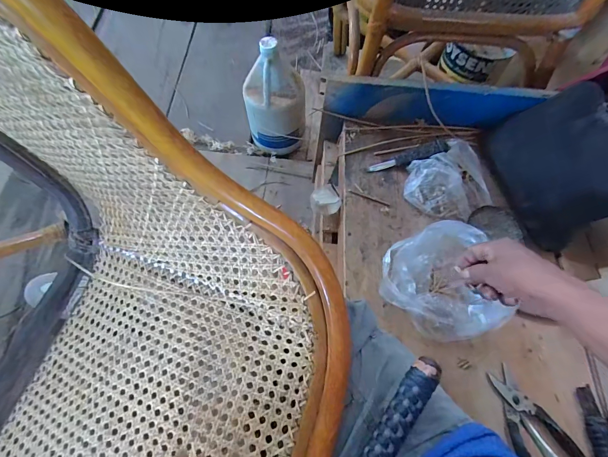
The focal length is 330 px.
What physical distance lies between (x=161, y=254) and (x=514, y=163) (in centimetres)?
55.9

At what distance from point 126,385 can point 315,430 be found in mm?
227

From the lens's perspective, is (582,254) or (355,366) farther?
(582,254)

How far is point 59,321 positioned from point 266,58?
626 millimetres

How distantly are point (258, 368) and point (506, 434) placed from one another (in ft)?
1.134

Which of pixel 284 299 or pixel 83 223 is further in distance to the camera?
pixel 83 223

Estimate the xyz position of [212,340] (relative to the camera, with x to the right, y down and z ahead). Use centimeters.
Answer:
(-10.6, 13.0, 38.5)

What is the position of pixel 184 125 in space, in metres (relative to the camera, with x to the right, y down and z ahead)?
(-0.351, -0.301, 0.974)

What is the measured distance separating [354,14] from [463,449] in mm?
739

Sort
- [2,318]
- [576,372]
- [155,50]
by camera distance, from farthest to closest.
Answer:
[155,50] > [2,318] > [576,372]

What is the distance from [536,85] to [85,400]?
95.8cm

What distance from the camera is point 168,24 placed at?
46.39 inches

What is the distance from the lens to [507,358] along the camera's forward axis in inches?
18.87

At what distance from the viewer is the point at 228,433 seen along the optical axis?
1.131ft

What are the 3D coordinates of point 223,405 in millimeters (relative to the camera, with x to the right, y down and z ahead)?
(-86, 190, 356)

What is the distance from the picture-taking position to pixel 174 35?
3.781 feet

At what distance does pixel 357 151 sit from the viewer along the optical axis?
0.599 metres

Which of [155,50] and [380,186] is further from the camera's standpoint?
[155,50]

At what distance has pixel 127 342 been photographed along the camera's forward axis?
0.413 m

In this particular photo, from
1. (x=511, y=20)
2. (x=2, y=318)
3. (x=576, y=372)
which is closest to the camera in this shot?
(x=576, y=372)

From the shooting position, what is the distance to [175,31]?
1163 mm

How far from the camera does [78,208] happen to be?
0.472 meters

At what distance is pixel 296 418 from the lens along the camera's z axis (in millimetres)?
339
